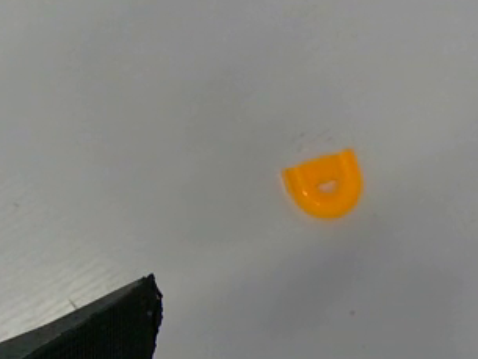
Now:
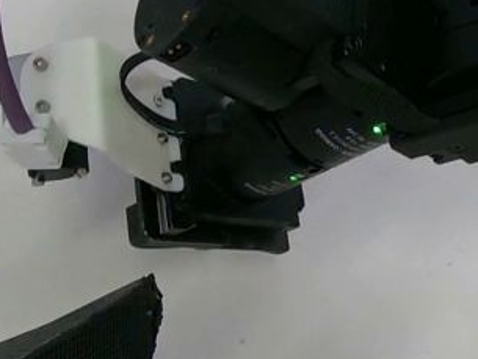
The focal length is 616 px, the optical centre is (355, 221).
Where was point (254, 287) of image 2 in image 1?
[373, 258]
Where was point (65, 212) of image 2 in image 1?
[195, 152]
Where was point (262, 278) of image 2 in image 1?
[383, 249]
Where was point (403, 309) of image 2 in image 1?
out of view
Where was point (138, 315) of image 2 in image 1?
on the gripper
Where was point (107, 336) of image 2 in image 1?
on the gripper
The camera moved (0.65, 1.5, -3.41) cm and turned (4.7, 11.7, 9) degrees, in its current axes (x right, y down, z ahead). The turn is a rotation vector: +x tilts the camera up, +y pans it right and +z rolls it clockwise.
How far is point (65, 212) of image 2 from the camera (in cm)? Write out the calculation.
In image 1: (195, 152)
Lens distortion: small
Corrected for the turn = (195, 152) rotated by (-4.7, -11.7, -9) degrees = (47, 237)
Shift in y = 237 - 212 = 25 px
Pixels from centre = 237 - 221 = 16 px
Depth = (focal length * move down - pixels from centre * move ahead) / shift = (616 * 1.5 - 16 * (-3.41)) / 25 = (924 - (-54.56)) / 25 = 978.56 / 25 = 39.1 cm
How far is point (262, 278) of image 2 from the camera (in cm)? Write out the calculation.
In image 1: (383, 249)
Lens distortion: small
Corrected for the turn = (383, 249) rotated by (-4.7, -11.7, -9) degrees = (265, 306)
Shift in y = 306 - 278 = 28 px
Pixels from centre = 306 - 221 = 85 px
Depth = (focal length * move down - pixels from centre * move ahead) / shift = (616 * 1.5 - 85 * (-3.41)) / 28 = (924 - (-289.85)) / 28 = 1213.85 / 28 = 43.4 cm
